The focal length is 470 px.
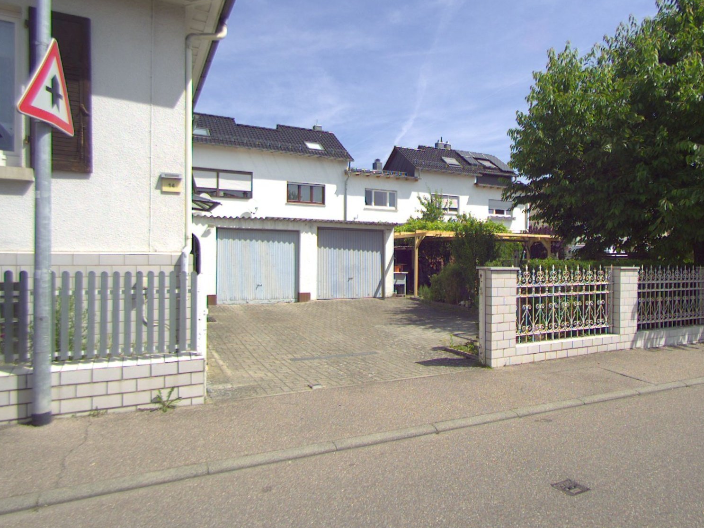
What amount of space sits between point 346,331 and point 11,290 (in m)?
5.94

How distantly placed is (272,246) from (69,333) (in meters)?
9.58

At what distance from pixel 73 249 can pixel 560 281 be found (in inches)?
267

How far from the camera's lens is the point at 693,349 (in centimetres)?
767

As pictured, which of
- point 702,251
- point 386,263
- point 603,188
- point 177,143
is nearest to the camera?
point 177,143

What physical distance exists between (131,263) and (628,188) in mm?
9273

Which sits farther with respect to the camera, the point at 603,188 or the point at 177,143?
the point at 603,188

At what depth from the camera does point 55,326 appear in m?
4.84

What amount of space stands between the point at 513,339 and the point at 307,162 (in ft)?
78.3

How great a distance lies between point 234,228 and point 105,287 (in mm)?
8791

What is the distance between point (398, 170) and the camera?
31786 mm

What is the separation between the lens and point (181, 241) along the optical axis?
6.02m

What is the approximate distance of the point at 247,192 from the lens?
27.8m

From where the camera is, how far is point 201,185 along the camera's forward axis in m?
26.9

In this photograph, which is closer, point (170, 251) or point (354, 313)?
point (170, 251)

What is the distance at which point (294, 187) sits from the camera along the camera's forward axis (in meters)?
29.4

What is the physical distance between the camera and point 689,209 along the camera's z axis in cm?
827

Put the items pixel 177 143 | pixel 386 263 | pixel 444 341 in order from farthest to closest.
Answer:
pixel 386 263 > pixel 444 341 > pixel 177 143

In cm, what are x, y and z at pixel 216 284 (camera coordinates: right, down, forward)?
(-392, 57, 1401)

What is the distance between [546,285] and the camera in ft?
26.0

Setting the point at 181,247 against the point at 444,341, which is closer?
the point at 181,247

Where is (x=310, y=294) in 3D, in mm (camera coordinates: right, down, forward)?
(-1285, 926, 15070)

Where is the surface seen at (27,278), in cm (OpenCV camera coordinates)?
(-306, 13, 473)
